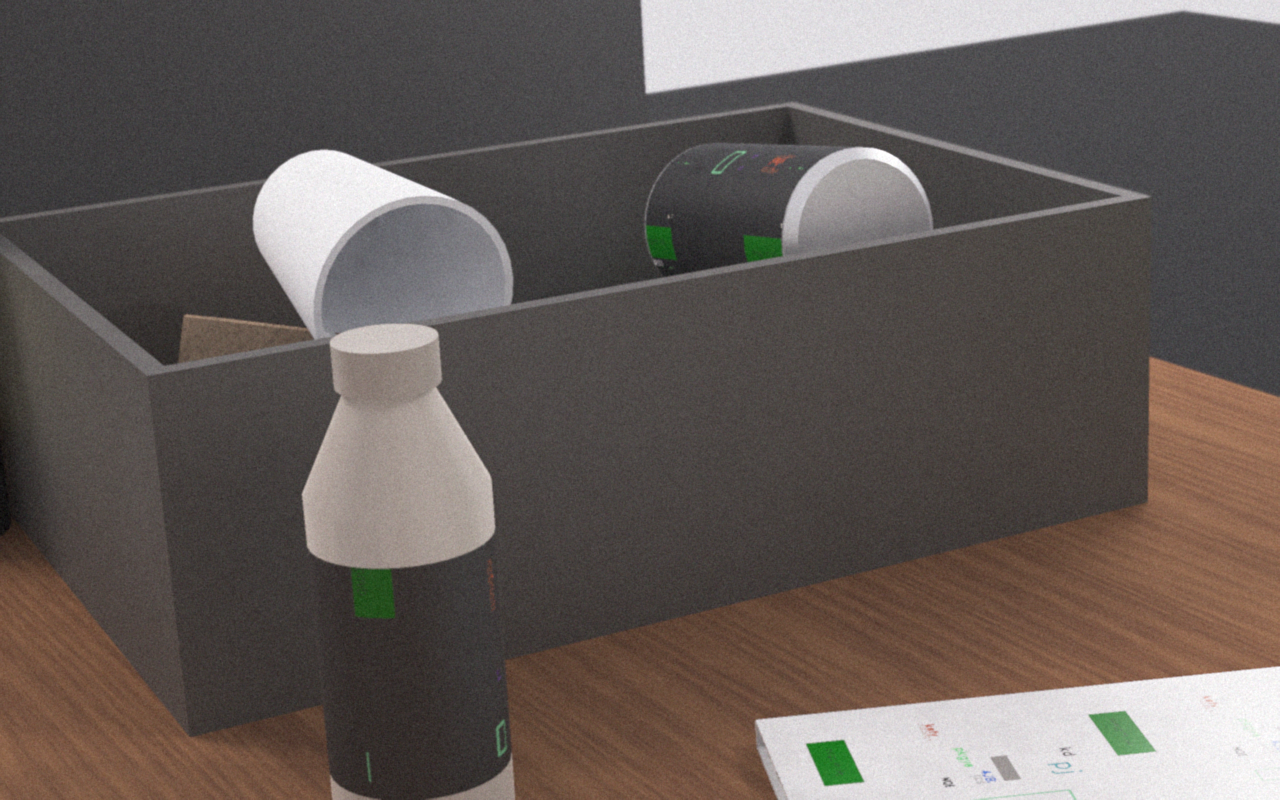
Relative to the camera, the bottle located at (405, 583) sits at a depth of 657 millimeters.
When the can located at (776, 203) and the spot at pixel (889, 87) are compared by distance to the camera, the closer is the can located at (776, 203).
In camera coordinates, the spot at pixel (1269, 488) has a depth of 927 millimeters.
From where the picture was taken, the cup located at (383, 255) is about 932 millimeters away.
From the viewpoint of this photo, the spot at pixel (869, 488) is 858 millimeters away.
From the viewpoint of this photo, the spot at pixel (681, 312) is 805 millimeters away.
The spot at pixel (117, 780) has a depth from the camera of 733 millimeters.
In the real scene, the bottle located at (405, 583) and the can located at (776, 203) are separated by 289 millimeters, point to point.
